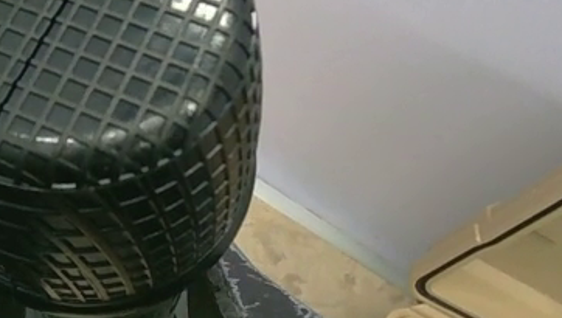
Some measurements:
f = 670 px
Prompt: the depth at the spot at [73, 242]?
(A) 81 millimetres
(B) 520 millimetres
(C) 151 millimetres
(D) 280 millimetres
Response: A

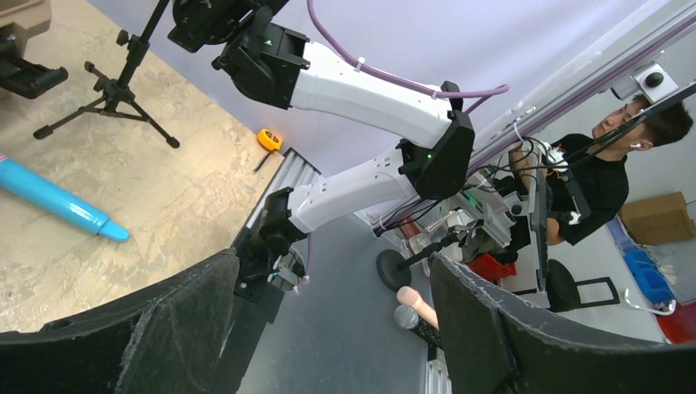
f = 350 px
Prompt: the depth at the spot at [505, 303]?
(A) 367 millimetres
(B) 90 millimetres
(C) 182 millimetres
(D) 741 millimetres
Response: B

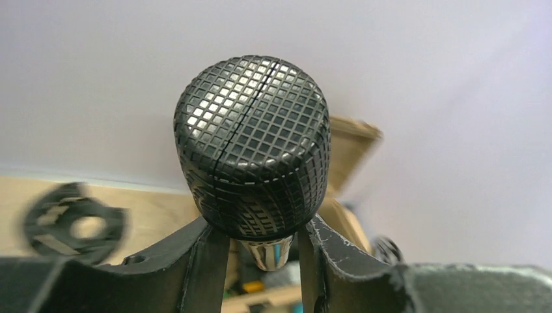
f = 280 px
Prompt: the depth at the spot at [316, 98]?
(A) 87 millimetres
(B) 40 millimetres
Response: A

